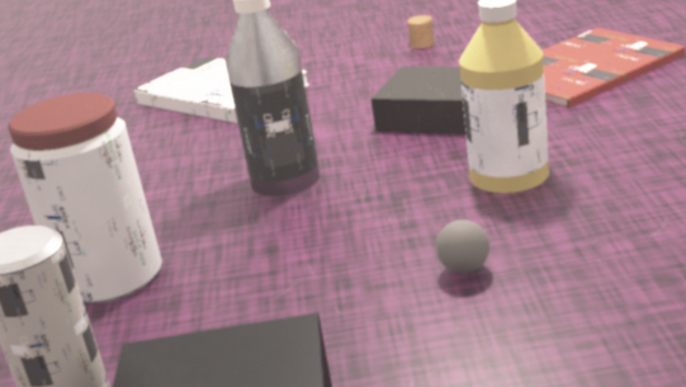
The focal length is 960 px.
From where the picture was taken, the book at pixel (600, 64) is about 1.035m away.
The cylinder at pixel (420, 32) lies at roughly 1.186m from the camera.
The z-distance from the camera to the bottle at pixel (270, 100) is 0.839m.
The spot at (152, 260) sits 0.767m from the camera.
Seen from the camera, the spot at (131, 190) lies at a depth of 0.736m.
